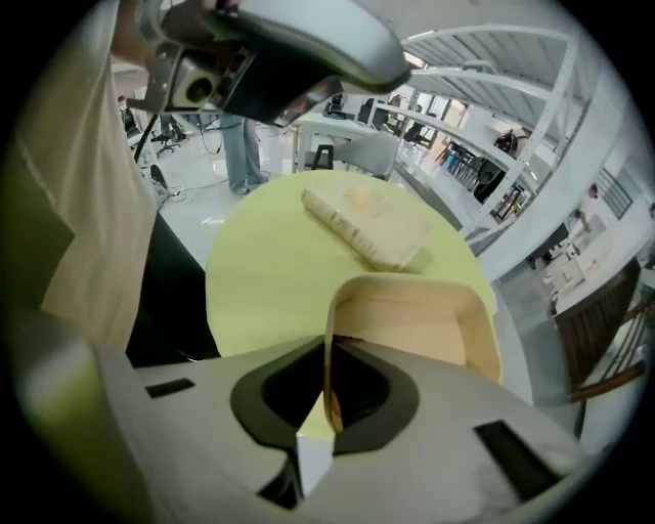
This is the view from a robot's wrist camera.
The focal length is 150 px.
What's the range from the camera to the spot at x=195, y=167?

161.0cm.

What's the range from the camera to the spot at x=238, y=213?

27.0cm.

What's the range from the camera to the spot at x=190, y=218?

110.6cm.

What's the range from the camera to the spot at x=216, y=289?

18.1cm.

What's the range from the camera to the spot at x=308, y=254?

24.1cm.

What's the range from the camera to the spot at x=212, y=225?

112.0cm.

